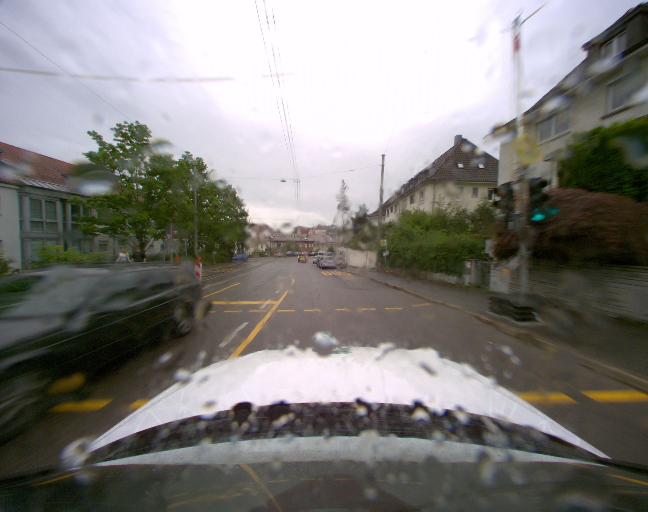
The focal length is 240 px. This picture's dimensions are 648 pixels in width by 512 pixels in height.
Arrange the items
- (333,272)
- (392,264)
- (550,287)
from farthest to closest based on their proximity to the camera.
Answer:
(333,272), (392,264), (550,287)

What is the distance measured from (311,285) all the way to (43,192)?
65.1ft

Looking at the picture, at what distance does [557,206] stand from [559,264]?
159cm

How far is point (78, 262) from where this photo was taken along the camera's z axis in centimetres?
1229

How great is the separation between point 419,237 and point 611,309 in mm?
9600

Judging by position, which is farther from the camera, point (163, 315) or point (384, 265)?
point (384, 265)

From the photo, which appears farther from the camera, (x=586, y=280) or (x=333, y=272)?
(x=333, y=272)

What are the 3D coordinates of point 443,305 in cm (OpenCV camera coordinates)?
(333, 147, 702)

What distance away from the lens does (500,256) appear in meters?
7.30

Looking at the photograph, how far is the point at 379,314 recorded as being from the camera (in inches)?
249

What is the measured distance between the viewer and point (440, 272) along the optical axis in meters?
12.1

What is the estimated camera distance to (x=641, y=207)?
584 centimetres

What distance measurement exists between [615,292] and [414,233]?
29.1 feet

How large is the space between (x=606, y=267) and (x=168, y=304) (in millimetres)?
8908

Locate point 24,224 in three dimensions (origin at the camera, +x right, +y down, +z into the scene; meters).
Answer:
(-20.05, -1.96, 15.98)

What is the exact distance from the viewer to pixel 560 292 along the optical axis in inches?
247

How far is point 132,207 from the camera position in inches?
818

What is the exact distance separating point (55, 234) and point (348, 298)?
73.8 feet

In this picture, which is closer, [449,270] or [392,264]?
[449,270]

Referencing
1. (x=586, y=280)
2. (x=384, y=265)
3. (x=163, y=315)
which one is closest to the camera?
(x=163, y=315)

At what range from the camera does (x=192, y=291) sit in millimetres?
5258

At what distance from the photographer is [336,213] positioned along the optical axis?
151ft

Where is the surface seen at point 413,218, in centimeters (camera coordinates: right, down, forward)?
(618, -257, 1756)
